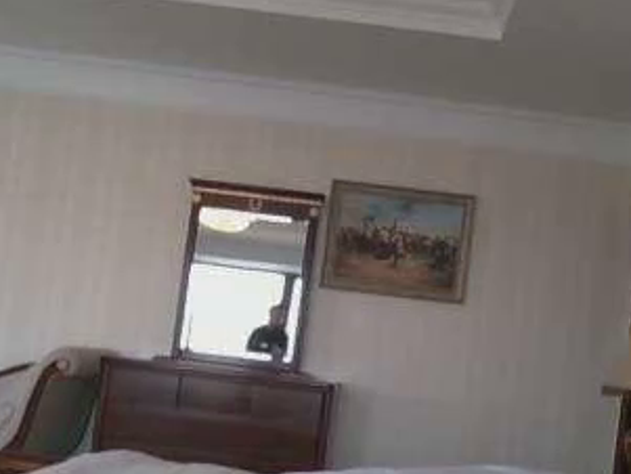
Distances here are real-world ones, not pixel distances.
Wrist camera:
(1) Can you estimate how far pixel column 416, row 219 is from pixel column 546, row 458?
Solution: Around 1.45 meters.
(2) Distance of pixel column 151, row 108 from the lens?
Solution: Around 4.68 meters.
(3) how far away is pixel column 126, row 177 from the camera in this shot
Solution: Around 4.64 meters.
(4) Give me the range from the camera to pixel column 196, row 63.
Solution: Around 4.52 meters.
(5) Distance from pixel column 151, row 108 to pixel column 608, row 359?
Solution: Around 2.81 meters.
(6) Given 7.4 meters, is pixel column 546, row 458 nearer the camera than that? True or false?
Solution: True.
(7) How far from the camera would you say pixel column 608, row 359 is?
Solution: Around 4.25 meters.
